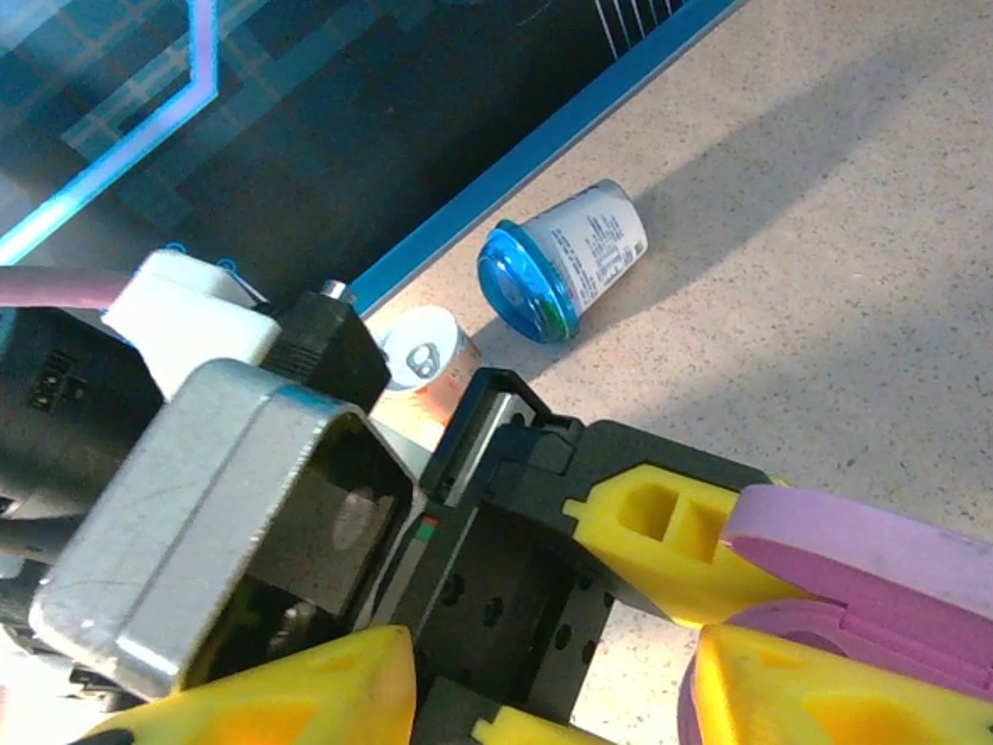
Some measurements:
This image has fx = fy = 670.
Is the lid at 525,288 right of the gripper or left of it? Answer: Left
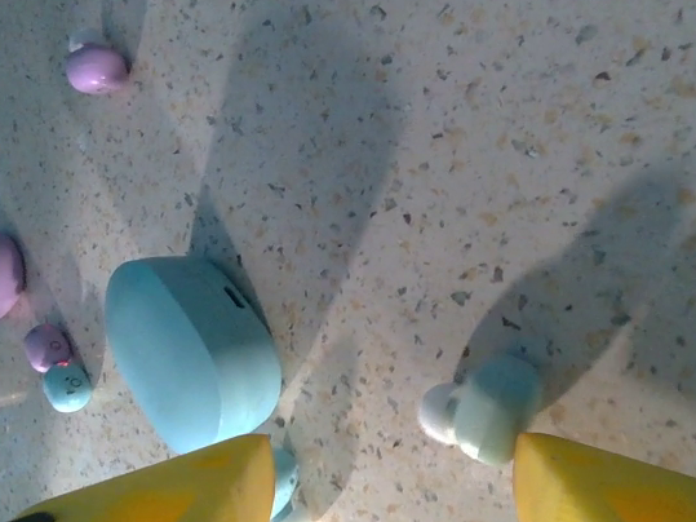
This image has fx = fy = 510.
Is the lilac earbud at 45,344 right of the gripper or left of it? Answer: Left
